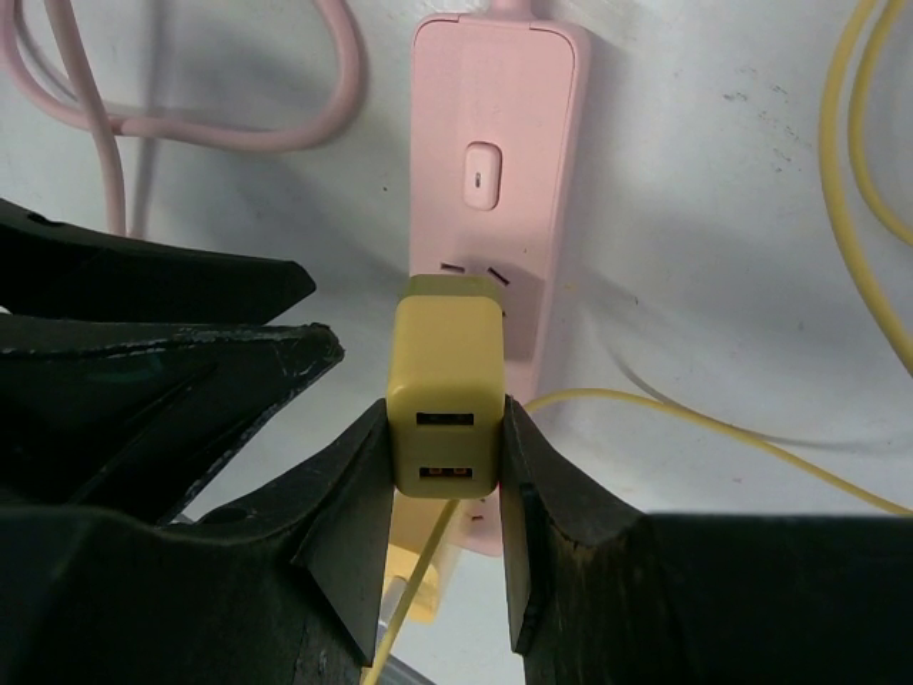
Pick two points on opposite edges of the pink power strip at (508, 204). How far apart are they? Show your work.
True span ≈ 4.3 cm
Edge pixels: (411, 189), (562, 213)
Span in the image = √((562 − 411)² + (213 − 189)²) = 153 px
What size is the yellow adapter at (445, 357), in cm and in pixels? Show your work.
True span ≈ 5.7 cm
Edge pixels: (445, 274), (445, 498)
Span in the image = 498 − 274 = 224 px
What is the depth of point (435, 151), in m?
0.15
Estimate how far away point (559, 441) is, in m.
0.23
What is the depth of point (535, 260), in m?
0.16
